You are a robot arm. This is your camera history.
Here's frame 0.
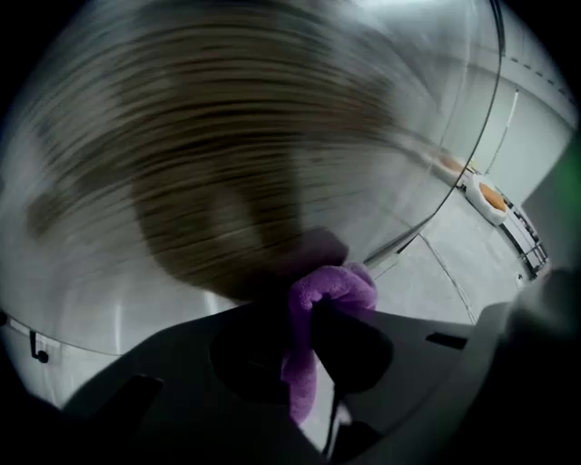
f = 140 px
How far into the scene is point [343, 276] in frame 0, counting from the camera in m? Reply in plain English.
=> Close to 0.097 m.
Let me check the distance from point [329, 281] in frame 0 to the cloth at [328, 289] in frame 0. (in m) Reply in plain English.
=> Best guess: 0.005 m.
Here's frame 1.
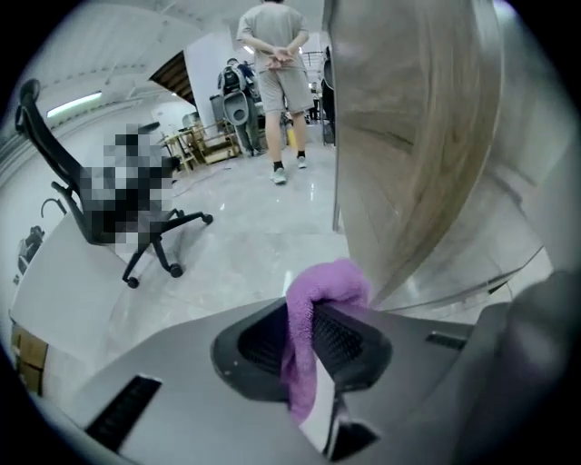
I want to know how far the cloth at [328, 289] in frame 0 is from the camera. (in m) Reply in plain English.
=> Roughly 0.094 m from the viewpoint.
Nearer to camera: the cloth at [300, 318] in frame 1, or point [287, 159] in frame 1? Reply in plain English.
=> The cloth at [300, 318] in frame 1 is closest.
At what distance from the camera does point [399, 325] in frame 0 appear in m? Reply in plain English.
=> Its depth is about 0.049 m.
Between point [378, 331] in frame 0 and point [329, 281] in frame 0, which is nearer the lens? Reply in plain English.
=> Point [378, 331] in frame 0 is closer to the camera.
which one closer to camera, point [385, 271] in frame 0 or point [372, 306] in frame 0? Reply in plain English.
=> Point [372, 306] in frame 0 is closer.
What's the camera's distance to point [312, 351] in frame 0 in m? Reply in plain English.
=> Its depth is about 0.086 m.
